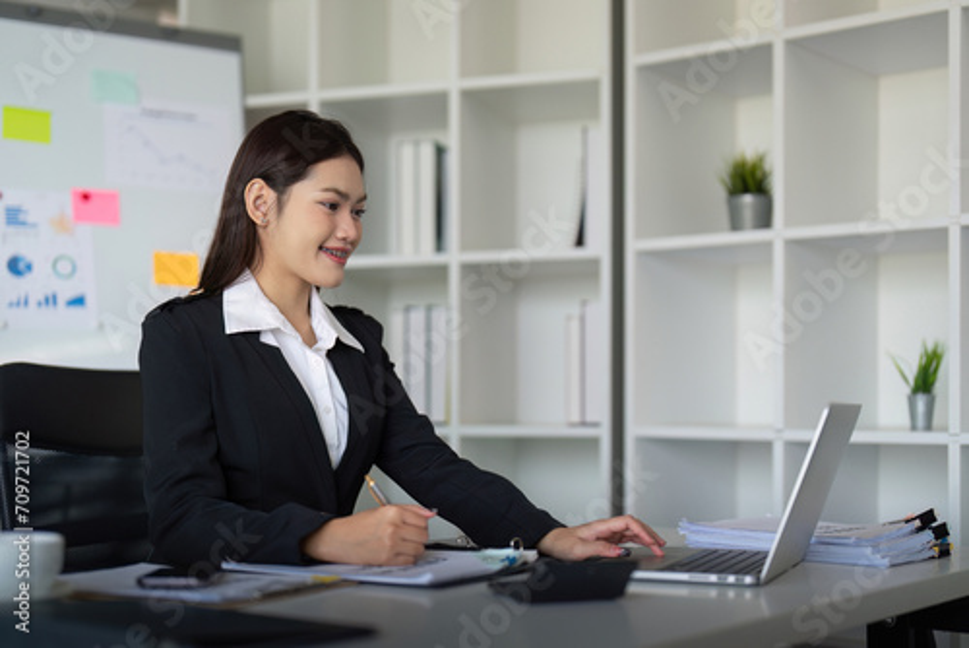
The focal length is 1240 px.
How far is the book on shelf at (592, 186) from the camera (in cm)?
296.1
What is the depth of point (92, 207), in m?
2.938
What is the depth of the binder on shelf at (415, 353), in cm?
314.5
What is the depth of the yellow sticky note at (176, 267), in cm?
303.9
